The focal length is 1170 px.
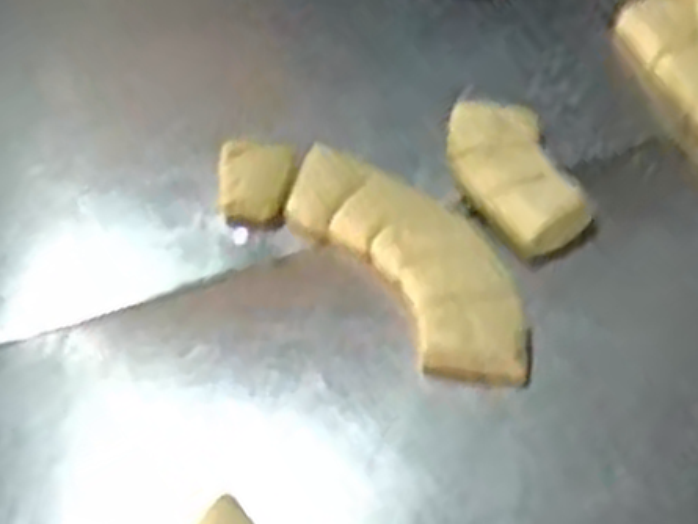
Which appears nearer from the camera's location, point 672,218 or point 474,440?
point 474,440

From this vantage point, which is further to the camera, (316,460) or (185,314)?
(185,314)

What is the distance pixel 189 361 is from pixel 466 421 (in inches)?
6.26

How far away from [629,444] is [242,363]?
213 millimetres

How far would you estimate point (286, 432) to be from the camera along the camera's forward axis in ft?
2.053

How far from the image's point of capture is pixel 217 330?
2.250 ft

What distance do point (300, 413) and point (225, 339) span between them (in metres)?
0.071

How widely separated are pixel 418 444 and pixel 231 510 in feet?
0.359

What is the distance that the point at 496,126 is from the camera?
78.8 centimetres

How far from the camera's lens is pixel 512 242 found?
720 millimetres

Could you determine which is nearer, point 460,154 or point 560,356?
point 560,356

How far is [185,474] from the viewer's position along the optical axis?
0.597 meters

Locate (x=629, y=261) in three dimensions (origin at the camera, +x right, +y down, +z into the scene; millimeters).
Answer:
(167, -1, 710)

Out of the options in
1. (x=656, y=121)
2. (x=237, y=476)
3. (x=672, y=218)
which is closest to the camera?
(x=237, y=476)

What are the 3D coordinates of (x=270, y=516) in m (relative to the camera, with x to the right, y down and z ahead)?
(-0.039, 0.125, 0.579)

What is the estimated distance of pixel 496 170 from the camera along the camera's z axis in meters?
0.751

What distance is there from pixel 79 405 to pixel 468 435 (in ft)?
0.693

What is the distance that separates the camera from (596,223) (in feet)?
2.411

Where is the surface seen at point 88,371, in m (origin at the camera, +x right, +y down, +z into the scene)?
(-0.148, 0.062, 0.660)

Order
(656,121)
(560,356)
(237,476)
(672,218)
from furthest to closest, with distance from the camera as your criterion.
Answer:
(656,121) → (672,218) → (560,356) → (237,476)

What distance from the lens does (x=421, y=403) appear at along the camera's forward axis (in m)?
0.640

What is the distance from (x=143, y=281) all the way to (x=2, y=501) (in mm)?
172

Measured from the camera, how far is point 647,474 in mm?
602
